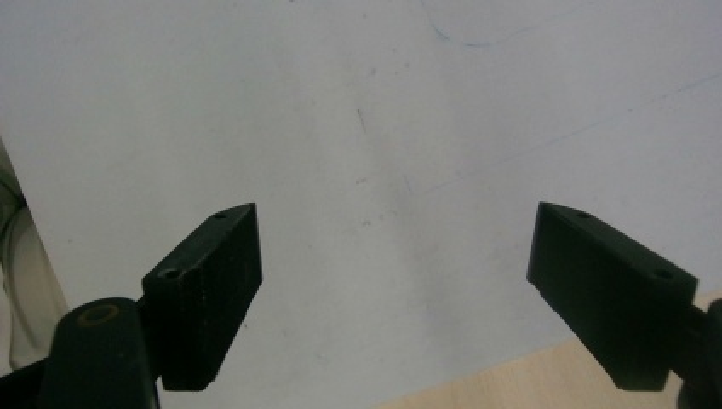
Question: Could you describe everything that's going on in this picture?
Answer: Two dark gripper fingers reach in from the left and right over a large white surface marked with faint smudges and thin bluish lines. Nothing is held between the fingers. A strip of light wood shows at the lower right, and something pale with a cable-like strand is at the left edge.

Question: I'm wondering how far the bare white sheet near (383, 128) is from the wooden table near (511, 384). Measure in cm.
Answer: ~18.6 cm

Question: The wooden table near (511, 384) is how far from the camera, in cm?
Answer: ~24.0 cm

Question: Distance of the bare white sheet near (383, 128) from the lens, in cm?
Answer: ~23.9 cm

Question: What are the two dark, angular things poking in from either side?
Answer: They are the fingers of a gripper.

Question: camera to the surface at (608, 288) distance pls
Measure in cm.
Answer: ~7.4 cm

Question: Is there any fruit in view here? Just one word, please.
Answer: No

